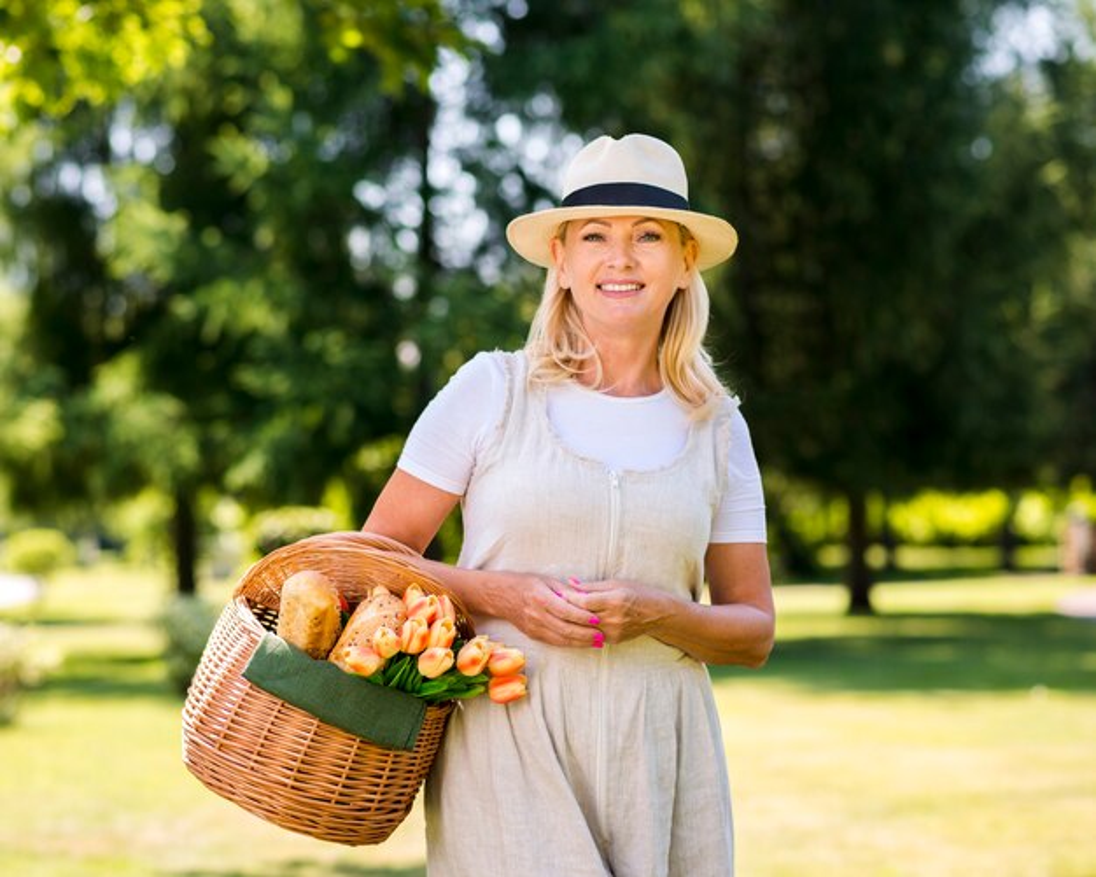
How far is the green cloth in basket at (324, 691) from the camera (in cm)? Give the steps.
Edges: (251, 656), (420, 731)
True span ≈ 32.4 cm
Span in the image = √((420 − 251)² + (731 − 656)²) = 185 px
Focal length ≈ 1630 px
Distance = focal length × true span / span in the image = 1630 × 32.4 / 185 = 285.5 cm
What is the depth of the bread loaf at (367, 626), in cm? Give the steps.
Edges: (388, 589), (343, 670)
True span ≈ 16.3 cm
Span in the image = √((388 − 343)² + (670 − 589)²) = 93 px
Distance = focal length × true span / span in the image = 1630 × 16.3 / 93 = 285.7 cm
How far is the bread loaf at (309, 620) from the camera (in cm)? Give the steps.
Edges: (310, 570), (311, 657)
True span ≈ 15.4 cm
Span in the image = √((311 − 310)² + (657 − 570)²) = 87 px
Distance = focal length × true span / span in the image = 1630 × 15.4 / 87 = 288.5 cm
